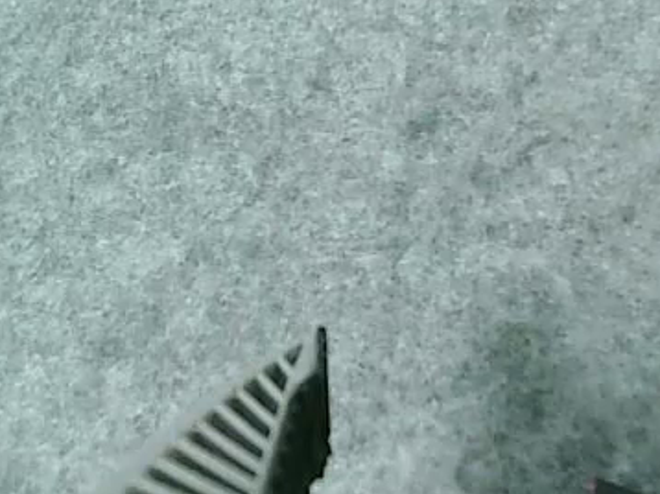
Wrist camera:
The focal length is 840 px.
Q1. Which one is less deep in the scene, pixel (273, 21) or pixel (190, 472)?
A) pixel (190, 472)
B) pixel (273, 21)
A1. A)

Q2. From where the camera stands, is pixel (174, 345) or pixel (185, 454) closer?
A) pixel (185, 454)
B) pixel (174, 345)
A2. A)

Q3. How far off is pixel (570, 251) from whoever took this picture?
A) 2.7 inches
B) 5.6 inches
A3. B)

Q4. What's the straight distance from pixel (190, 472) over to pixel (651, 105)?
A) 0.7 inches
B) 2.2 inches
C) 4.0 inches
D) 1.3 inches
A4. C)

Q5. Tell me how far into the scene pixel (43, 406) sits, measured from the camera.
A) 2.0 inches
B) 6.6 inches
C) 3.6 inches
A5. B)

Q6. Pixel (273, 21) and pixel (43, 406): distance?
A) 5.6 inches
B) 3.5 inches
A6. B)

Q7. Based on this photo, what's the distance between pixel (570, 251) and pixel (174, 345)?
A) 4.5 inches
B) 1.3 inches
C) 2.0 inches
D) 3.0 inches
A7. D)

